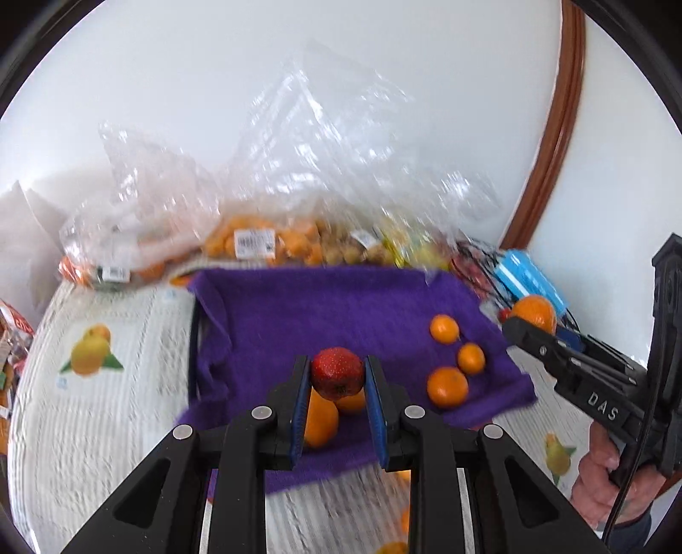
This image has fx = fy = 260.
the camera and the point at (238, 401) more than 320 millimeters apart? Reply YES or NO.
NO
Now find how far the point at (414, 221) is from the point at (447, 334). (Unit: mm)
136 millimeters
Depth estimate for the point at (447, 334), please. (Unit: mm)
285 millimeters
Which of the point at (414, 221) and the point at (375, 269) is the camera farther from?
the point at (375, 269)
